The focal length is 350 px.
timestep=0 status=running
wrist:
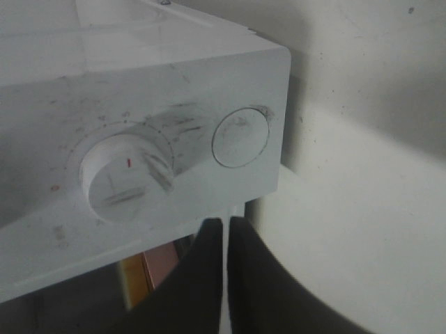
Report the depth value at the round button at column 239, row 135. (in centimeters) 18.1 centimeters.
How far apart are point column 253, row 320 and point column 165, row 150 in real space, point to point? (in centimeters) 10.9 centimeters.
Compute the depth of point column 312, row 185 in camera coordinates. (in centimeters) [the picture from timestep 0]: 21.4 centimeters.
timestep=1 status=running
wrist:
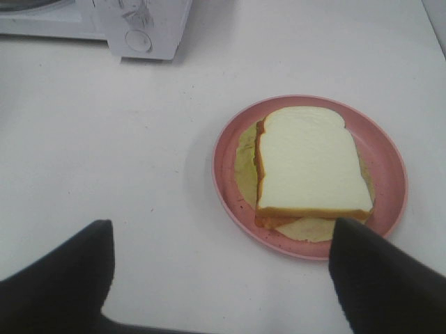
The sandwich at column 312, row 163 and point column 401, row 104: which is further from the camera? Point column 401, row 104.
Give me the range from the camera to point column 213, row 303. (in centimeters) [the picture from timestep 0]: 7.1 centimeters.
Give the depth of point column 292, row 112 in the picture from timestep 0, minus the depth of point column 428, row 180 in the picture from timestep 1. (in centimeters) -19.2 centimeters.
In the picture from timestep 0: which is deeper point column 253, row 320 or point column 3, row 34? Point column 3, row 34.
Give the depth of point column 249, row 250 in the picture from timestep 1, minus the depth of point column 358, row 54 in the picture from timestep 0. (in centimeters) 19.7 centimeters.
